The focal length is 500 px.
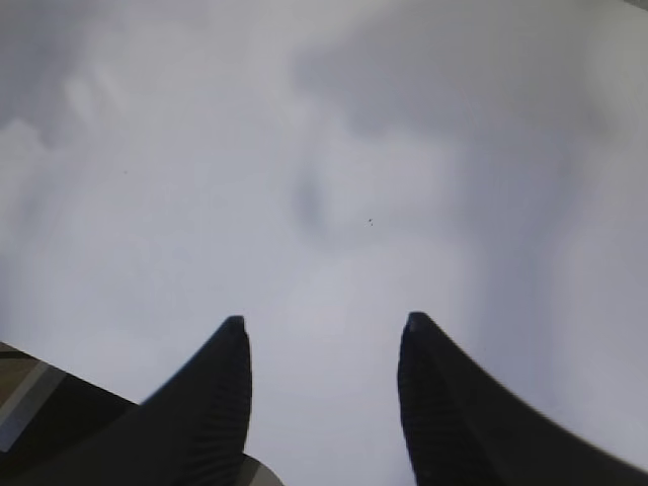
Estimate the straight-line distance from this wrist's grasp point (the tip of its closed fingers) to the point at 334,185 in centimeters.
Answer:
19.4

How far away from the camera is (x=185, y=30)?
307mm

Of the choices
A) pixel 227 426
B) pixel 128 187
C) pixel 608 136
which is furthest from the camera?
pixel 128 187

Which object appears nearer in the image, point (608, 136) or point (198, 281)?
point (608, 136)

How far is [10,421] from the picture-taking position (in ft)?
2.224

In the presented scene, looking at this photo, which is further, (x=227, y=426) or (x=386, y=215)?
(x=386, y=215)

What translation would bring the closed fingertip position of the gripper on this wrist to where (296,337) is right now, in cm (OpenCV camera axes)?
(-1.8, 4.9, 20.3)

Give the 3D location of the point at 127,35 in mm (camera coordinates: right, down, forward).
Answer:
(-123, -117, 311)

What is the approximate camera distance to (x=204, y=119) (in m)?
0.312

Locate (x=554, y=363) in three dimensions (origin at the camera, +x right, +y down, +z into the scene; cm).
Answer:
(14.0, 8.6, 30.7)

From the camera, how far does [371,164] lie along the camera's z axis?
0.304m

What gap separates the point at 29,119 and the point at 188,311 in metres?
0.161

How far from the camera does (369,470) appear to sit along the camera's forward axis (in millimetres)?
330

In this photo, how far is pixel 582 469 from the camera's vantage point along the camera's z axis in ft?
0.201

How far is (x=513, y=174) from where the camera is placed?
0.296m

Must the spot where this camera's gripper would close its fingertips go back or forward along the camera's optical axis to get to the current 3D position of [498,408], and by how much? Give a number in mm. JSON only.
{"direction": "back", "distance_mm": 44}

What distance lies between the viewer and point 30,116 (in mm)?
325

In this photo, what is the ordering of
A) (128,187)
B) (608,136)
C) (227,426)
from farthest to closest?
(128,187) → (608,136) → (227,426)

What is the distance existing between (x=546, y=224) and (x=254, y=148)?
18.3 centimetres

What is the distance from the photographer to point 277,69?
304 mm

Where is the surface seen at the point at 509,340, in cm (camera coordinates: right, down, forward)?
(11.3, 7.2, 30.8)

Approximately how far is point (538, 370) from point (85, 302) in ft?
0.974

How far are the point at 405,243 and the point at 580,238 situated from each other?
0.102 metres

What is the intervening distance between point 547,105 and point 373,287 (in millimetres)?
148

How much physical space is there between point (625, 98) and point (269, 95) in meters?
0.205

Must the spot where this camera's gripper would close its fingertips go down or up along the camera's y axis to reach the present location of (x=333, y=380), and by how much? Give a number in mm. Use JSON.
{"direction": "down", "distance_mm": 77}
